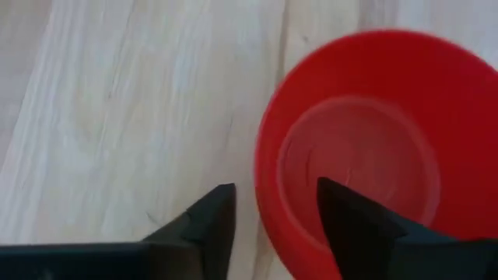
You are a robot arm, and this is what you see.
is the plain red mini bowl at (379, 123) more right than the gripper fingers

yes

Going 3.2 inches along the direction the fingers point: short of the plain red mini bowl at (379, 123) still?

no

